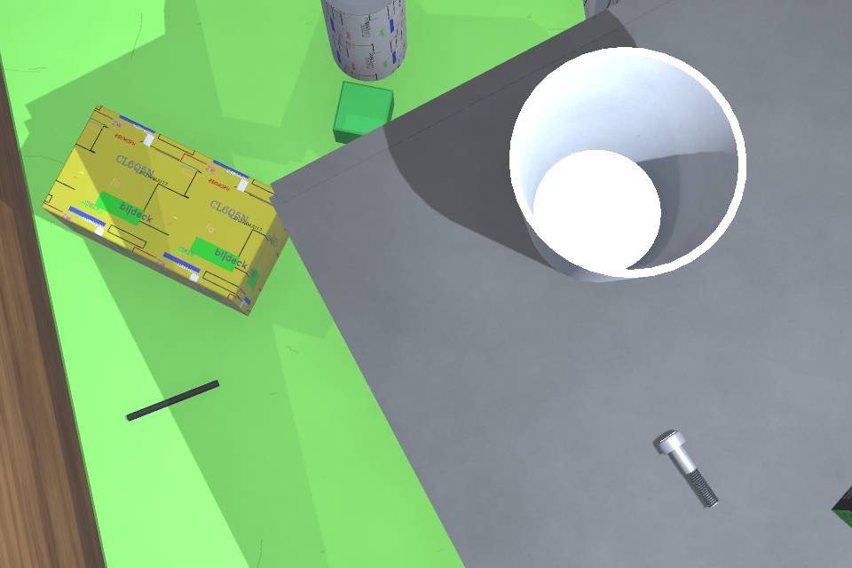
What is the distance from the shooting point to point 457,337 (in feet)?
1.894

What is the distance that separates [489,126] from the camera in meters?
0.593

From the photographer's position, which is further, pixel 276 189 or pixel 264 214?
pixel 264 214

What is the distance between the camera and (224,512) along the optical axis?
0.854 m

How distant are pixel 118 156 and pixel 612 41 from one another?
1.169 ft

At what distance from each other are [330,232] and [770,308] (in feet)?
0.661

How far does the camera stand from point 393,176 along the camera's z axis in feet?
1.933

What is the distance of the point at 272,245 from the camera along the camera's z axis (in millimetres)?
844

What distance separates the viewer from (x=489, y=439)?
1.870ft

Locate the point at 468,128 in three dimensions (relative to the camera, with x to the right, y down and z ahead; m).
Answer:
(0.019, -0.072, 0.593)

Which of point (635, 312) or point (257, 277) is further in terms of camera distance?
point (257, 277)

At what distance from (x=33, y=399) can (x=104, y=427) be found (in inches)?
1.99

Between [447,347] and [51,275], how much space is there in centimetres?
40.4

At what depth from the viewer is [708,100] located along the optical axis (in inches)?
19.77

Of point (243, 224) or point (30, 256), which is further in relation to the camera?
point (30, 256)

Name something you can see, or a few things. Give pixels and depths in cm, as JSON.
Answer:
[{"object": "box", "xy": [169, 209], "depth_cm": 81.0}, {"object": "bolt", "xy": [688, 466], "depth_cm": 55.9}]

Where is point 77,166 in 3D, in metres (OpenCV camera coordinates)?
(-0.220, -0.074, 0.814)

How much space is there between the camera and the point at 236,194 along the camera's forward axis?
31.94 inches
